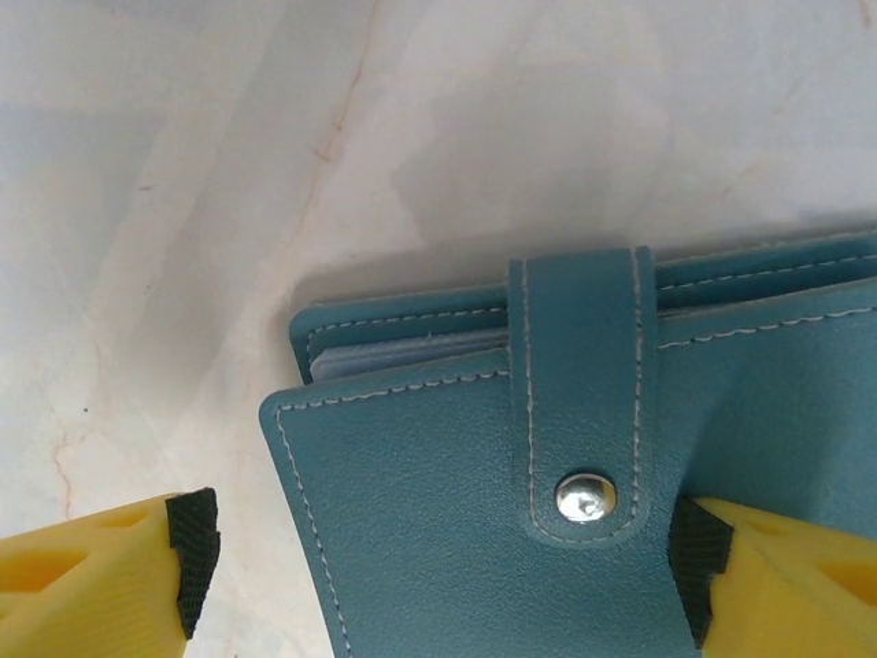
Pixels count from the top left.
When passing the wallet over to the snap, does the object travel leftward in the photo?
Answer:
No
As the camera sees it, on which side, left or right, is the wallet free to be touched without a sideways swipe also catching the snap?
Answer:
Left
